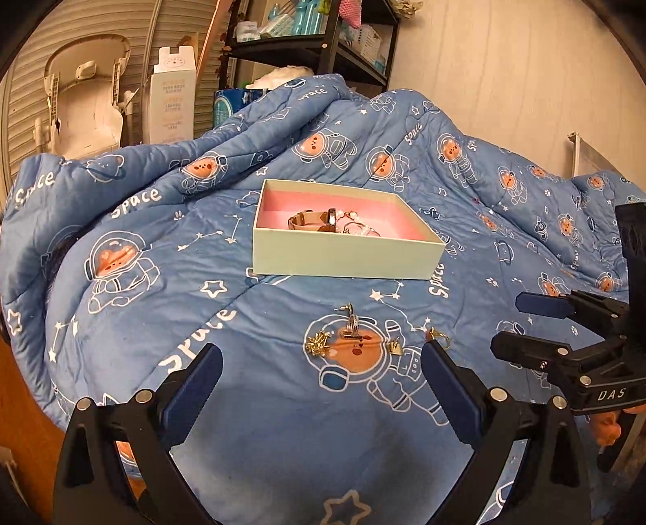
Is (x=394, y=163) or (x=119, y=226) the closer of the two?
(x=119, y=226)

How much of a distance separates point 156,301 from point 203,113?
5.844ft

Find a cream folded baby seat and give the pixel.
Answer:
(84, 108)

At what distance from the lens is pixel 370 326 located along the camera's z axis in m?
0.20

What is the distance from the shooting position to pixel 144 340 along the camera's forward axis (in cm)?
13.8

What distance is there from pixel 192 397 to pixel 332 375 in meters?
0.10

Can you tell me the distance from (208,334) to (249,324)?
0.03m

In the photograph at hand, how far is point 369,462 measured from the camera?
0.10 metres

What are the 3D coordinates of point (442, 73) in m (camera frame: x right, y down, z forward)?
(0.681, -1.088, 1.004)

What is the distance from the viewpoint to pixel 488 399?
59 millimetres

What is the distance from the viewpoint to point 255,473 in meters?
0.09

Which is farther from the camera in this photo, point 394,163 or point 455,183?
point 455,183

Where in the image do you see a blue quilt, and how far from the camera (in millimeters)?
(282, 405), 130 millimeters

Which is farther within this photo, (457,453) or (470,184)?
(470,184)

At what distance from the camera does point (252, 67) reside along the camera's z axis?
1515mm

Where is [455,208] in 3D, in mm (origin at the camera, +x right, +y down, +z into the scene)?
(298, -124, 497)

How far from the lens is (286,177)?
0.42 metres

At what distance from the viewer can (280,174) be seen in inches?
16.38

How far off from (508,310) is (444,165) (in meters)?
0.38
